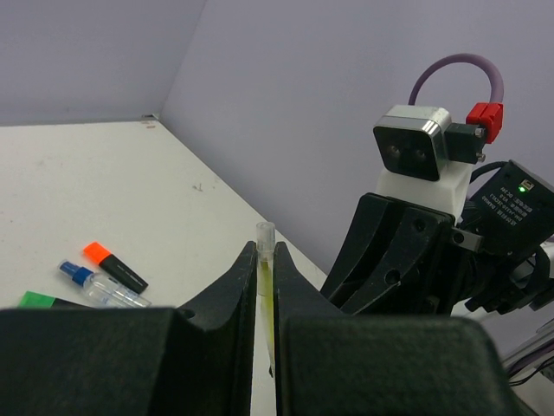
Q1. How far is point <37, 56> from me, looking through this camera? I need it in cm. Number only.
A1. 60

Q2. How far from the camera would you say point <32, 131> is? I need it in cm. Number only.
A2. 63

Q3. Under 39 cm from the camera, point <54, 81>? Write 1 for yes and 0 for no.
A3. 0

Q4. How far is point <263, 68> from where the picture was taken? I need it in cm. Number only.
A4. 79

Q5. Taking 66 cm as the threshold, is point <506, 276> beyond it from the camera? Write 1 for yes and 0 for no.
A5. 0

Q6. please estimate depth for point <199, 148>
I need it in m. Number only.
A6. 0.93

